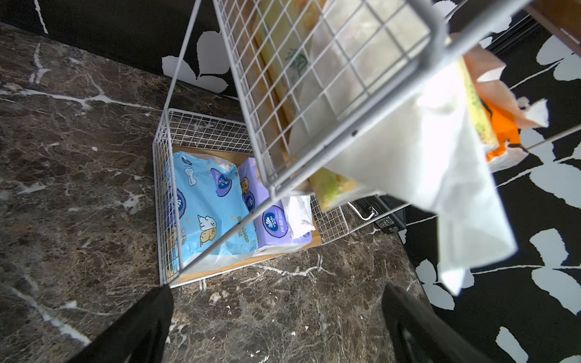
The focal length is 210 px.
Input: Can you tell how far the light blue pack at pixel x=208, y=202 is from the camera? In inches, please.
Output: 10.4 in
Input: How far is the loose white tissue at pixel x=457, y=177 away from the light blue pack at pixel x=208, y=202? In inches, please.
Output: 10.0 in
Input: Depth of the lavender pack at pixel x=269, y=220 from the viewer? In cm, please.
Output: 29.7 cm
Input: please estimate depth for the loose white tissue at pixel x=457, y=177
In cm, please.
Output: 6.2 cm
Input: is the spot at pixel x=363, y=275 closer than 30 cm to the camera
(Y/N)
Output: N
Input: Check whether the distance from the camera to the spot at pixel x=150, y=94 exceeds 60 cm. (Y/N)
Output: N
